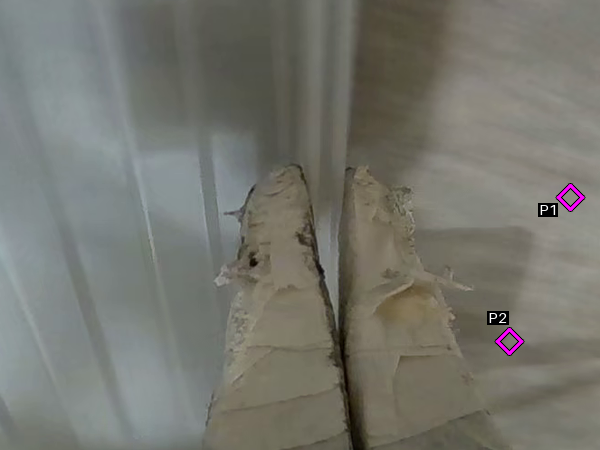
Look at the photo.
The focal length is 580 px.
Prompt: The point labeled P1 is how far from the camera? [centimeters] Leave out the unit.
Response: 14.8

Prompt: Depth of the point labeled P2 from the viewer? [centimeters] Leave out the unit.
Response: 17.6

